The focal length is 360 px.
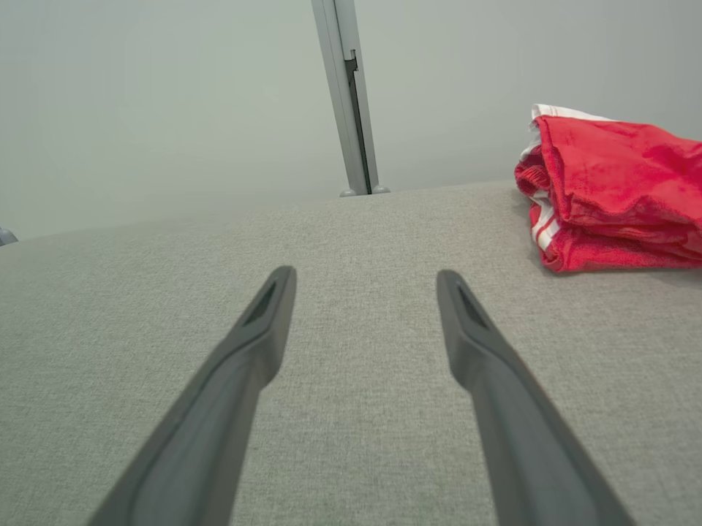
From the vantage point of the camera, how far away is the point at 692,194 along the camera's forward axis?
248 millimetres

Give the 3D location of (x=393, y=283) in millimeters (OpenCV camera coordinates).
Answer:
(36, 17, 300)

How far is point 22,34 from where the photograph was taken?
2.189 ft

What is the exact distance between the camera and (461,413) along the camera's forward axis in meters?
0.205

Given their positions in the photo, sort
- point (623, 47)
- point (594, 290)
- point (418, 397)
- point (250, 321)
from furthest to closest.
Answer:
1. point (623, 47)
2. point (594, 290)
3. point (418, 397)
4. point (250, 321)

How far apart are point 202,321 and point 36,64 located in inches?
30.27

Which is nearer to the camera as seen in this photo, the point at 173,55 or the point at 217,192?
the point at 173,55

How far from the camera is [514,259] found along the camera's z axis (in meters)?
0.301

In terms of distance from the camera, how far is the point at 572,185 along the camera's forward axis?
0.267 metres

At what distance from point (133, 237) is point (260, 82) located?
0.366 meters

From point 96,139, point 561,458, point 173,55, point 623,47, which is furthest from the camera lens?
point 96,139

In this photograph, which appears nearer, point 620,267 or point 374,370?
point 374,370

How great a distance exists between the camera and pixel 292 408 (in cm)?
22.6

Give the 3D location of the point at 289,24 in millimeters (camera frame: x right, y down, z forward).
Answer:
(-105, -407, 603)

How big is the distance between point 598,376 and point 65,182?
1.085m

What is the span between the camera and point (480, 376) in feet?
0.254

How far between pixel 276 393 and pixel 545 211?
0.890 ft

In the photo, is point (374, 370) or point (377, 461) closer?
point (377, 461)

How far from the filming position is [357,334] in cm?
26.3

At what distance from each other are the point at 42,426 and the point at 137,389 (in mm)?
69

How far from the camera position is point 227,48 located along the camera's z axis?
2.087 feet

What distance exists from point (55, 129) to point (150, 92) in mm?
266

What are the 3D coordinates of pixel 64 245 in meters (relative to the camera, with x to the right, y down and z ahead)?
(-0.412, -0.025, 0.526)
